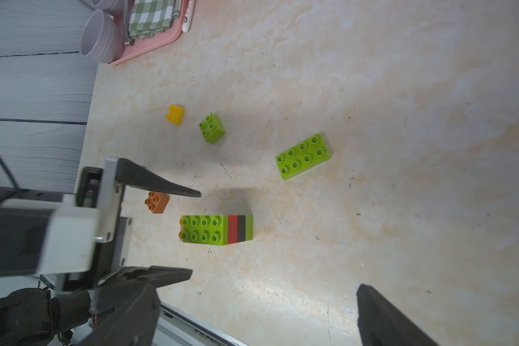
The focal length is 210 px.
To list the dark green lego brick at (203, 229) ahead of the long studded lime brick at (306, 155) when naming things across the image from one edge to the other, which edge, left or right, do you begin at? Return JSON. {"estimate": "left"}
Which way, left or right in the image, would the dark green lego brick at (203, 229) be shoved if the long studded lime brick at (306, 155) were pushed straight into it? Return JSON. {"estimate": "left"}
